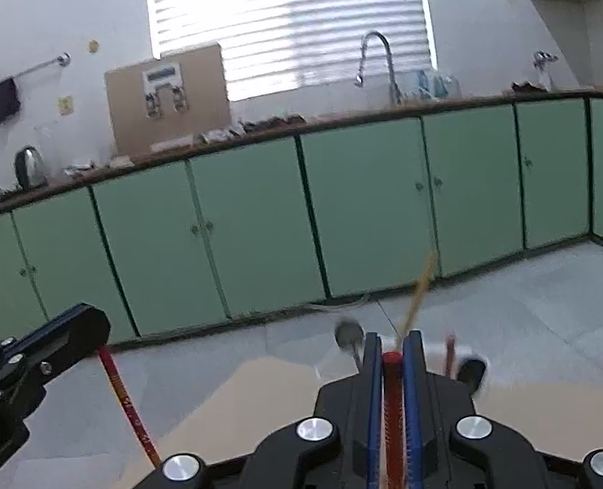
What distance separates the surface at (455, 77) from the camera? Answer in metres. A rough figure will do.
It's 2.11 metres away.

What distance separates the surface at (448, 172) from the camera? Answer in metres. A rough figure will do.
It's 1.67 metres away.

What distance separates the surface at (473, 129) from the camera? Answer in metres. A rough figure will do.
It's 1.63 metres away.

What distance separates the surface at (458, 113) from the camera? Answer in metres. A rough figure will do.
It's 1.61 metres away.

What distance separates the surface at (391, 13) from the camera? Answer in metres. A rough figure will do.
It's 2.00 metres away.

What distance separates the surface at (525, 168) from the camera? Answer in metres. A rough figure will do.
It's 1.72 metres away.

